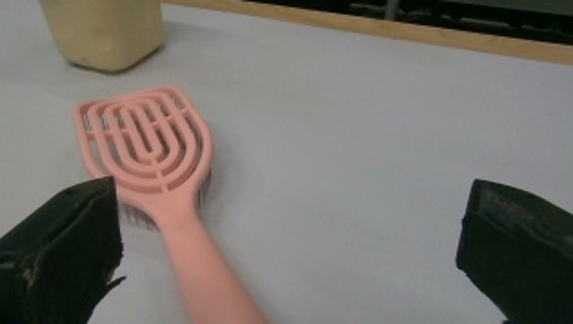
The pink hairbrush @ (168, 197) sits 7.8 in from the camera.
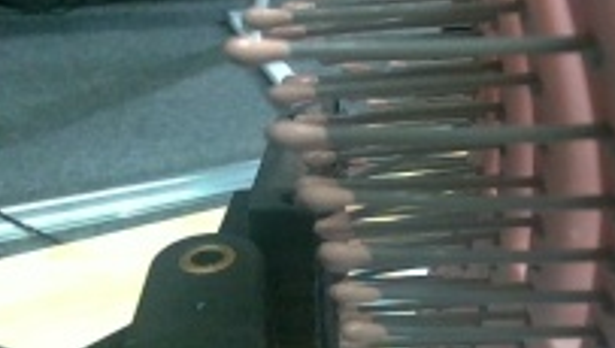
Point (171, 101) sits 62.8 in from the camera.
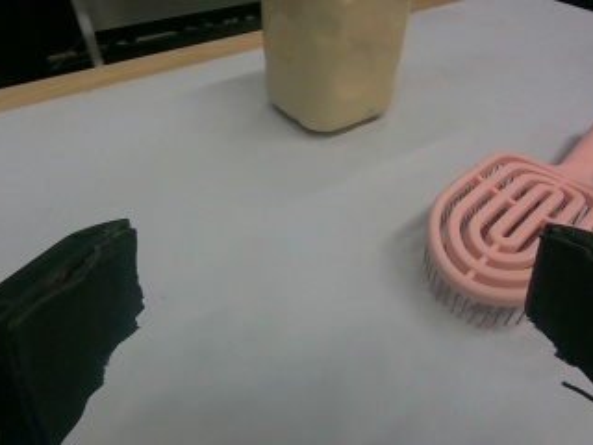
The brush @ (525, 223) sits 7.8 in from the camera.
